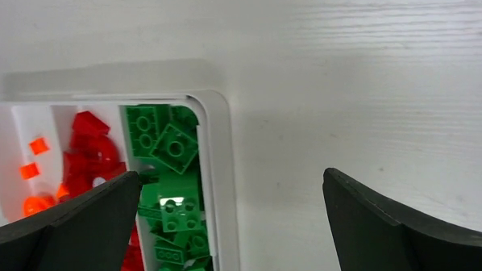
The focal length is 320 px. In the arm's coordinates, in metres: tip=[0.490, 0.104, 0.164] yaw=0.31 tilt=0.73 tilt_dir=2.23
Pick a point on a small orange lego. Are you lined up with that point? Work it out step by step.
Small orange lego: pixel (39, 145)
Where the gripper would land if lowered vertically: (281, 128)
Offset right in the image ~ -0.272 m
Offset up in the image ~ -0.030 m
Image right, in the arm's axes = (cos(yaw), sin(yaw)) = (cos(0.31), sin(0.31)) = (0.952, 0.305)
Image up, in the arm's axes = (-sin(yaw), cos(yaw)) = (-0.305, 0.952)
Move = offset right * image right + offset up * image up = -0.272 * (0.952, 0.305) + (-0.030) * (-0.305, 0.952) = (-0.250, -0.112) m
Goal = tip + move = (0.490, 0.104) + (-0.250, -0.112) = (0.240, -0.008) m
Length of the move = sqrt((-0.250)**2 + (-0.112)**2) = 0.274 m
Lined up (within 0.02 m)? 0.274 >= 0.02, so no
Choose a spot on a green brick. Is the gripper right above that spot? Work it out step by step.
Green brick: pixel (174, 149)
Where the gripper would land if lowered vertically: (281, 128)
Offset right in the image ~ -0.083 m
Offset up in the image ~ -0.016 m
Image right, in the arm's axes = (cos(yaw), sin(yaw)) = (cos(0.31), sin(0.31)) = (0.952, 0.305)
Image up, in the arm's axes = (-sin(yaw), cos(yaw)) = (-0.305, 0.952)
Move = offset right * image right + offset up * image up = -0.083 * (0.952, 0.305) + (-0.016) * (-0.305, 0.952) = (-0.074, -0.041) m
Goal = tip + move = (0.490, 0.104) + (-0.074, -0.041) = (0.416, 0.063) m
Length of the move = sqrt((-0.074)**2 + (-0.041)**2) = 0.085 m
Lined up (within 0.02 m)? 0.085 >= 0.02, so no
